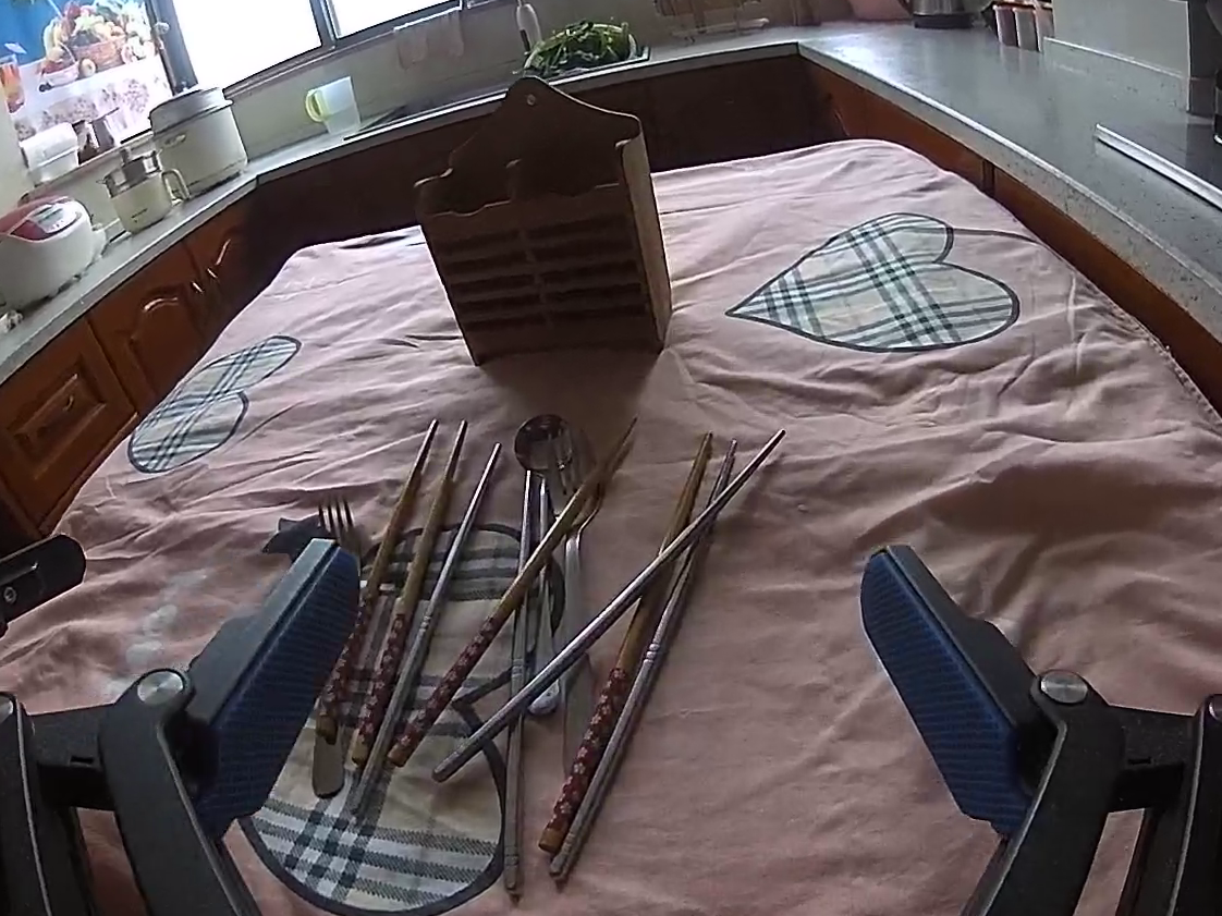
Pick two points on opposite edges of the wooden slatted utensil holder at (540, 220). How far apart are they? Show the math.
Physical size ≈ 19.0 cm
Edges: (517, 83), (559, 348)
Size in pixels = sqrt((559 - 517)^2 + (348 - 83)^2) = 268 px
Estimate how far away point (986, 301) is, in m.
0.389
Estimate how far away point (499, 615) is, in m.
0.277
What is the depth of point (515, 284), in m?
0.447
